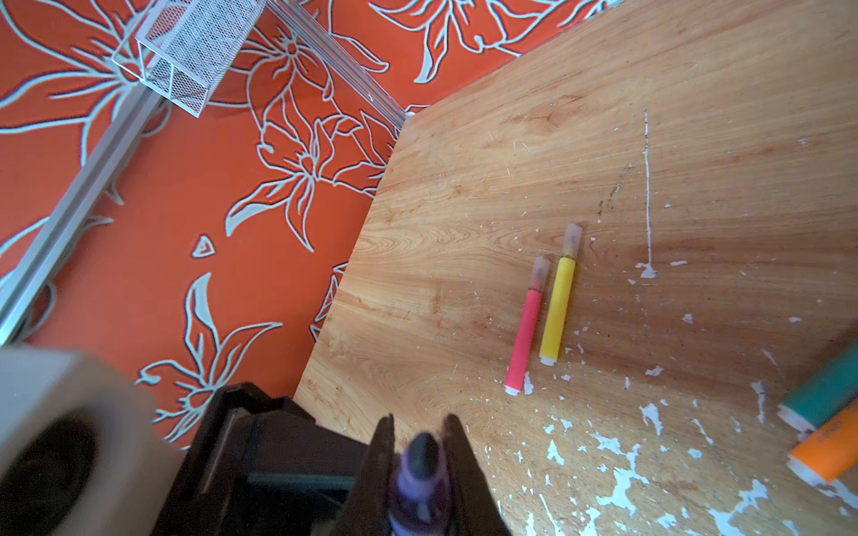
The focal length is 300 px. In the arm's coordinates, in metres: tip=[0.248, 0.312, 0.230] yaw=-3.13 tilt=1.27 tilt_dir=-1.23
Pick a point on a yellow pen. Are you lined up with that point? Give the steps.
Yellow pen: at (557, 308)
Where the gripper would land if lowered straight down: (415, 430)
Gap right in the picture ≈ -0.014 m, after correcting for the viewing angle (in raw pixels, the point is right of the landing spot)
Gap up in the picture ≈ 0.122 m
Picture right, in the arm's axes = (cos(yaw), sin(yaw)) = (cos(-3.13), sin(-3.13)) = (-1.000, -0.012)
Picture up, in the arm's axes = (-sin(yaw), cos(yaw)) = (0.012, -1.000)
Move = gap right × picture right + gap up × picture up = -0.014 × (-1.000, -0.012) + 0.122 × (0.012, -1.000) = (0.015, -0.122) m
New position = tip + move = (0.248, 0.312) + (0.015, -0.122) = (0.263, 0.190) m
Length of the move = √(0.015² + (-0.122)²) = 0.123 m
Lined up (within 0.02 m)? 0.123 ≥ 0.02, so no
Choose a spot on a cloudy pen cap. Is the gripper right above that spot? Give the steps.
Cloudy pen cap: at (572, 238)
Where the gripper would land if lowered straight down: (415, 430)
Gap right in the picture ≈ 0.021 m
Gap up in the picture ≈ 0.184 m
Picture right, in the arm's axes = (cos(yaw), sin(yaw)) = (cos(-3.13), sin(-3.13)) = (-1.000, -0.012)
Picture up, in the arm's axes = (-sin(yaw), cos(yaw)) = (0.012, -1.000)
Move = gap right × picture right + gap up × picture up = 0.021 × (-1.000, -0.012) + 0.184 × (0.012, -1.000) = (-0.019, -0.184) m
New position = tip + move = (0.248, 0.312) + (-0.019, -0.184) = (0.229, 0.128) m
Length of the move = √((-0.019)² + (-0.184)²) = 0.185 m
Lined up (within 0.02 m)? 0.185 ≥ 0.02, so no
